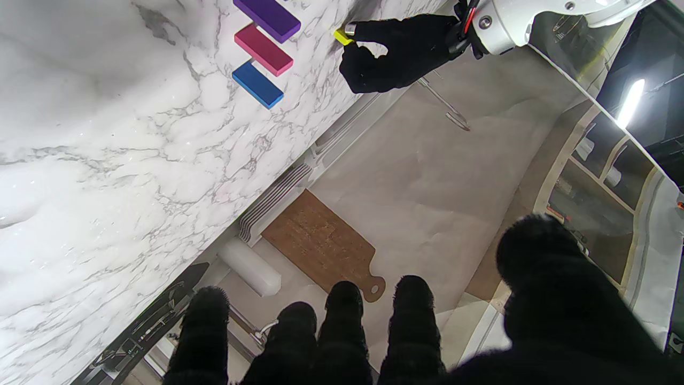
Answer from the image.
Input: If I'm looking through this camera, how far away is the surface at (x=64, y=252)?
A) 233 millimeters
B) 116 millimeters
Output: A
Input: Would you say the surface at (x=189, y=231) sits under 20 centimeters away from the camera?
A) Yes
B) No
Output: B
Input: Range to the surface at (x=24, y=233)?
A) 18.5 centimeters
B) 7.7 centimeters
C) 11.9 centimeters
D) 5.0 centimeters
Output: A
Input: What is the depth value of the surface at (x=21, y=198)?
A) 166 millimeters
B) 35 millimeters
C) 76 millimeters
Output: A
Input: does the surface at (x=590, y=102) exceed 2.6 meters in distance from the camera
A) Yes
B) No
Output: B
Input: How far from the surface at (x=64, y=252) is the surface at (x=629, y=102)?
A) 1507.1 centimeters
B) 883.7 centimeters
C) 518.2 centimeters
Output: C
